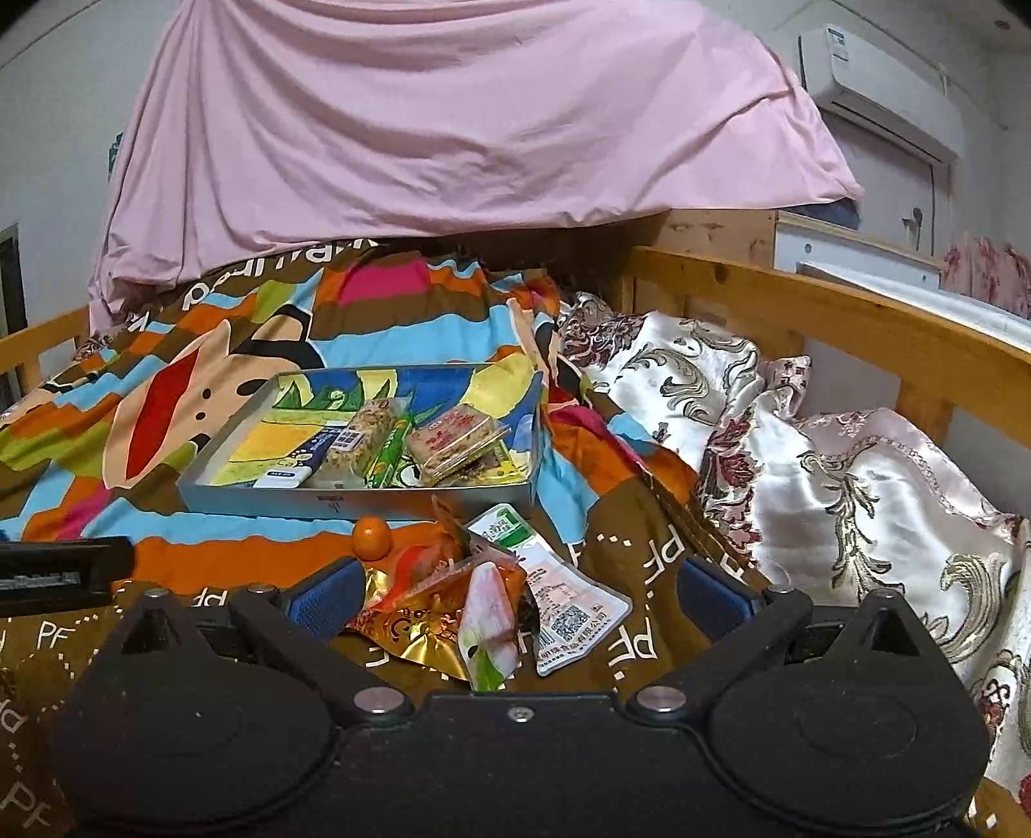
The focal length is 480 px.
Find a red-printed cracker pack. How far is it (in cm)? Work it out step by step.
Location: (454, 439)
Opposite edges: (415, 463), (494, 417)
Size in the image = √((494 − 415)² + (463 − 417)²) = 91 px
True size ≈ 7.8 cm
Distance from the camera = focal length × true size ÷ size in the image = 480 × 7.8 ÷ 91 = 41.1 cm
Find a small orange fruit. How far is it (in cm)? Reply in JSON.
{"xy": [372, 536], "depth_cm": 34.9}
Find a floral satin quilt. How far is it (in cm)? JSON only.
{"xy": [857, 465], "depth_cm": 23.8}
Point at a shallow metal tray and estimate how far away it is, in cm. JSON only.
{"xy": [361, 499], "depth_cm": 37.6}
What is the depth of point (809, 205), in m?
0.615
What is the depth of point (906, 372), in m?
0.276
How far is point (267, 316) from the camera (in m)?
0.644
